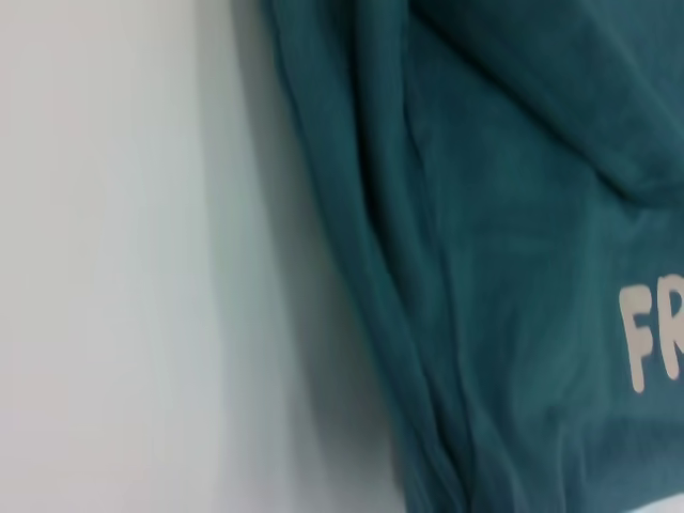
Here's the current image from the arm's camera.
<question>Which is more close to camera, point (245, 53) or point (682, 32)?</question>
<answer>point (245, 53)</answer>
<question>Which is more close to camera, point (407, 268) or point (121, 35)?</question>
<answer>point (121, 35)</answer>
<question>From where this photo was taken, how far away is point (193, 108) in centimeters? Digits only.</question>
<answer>22.3</answer>
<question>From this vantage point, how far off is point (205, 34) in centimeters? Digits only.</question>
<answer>22.3</answer>
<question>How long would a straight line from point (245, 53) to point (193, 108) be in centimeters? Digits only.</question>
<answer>2.8</answer>
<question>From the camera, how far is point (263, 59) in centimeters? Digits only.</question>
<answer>23.4</answer>
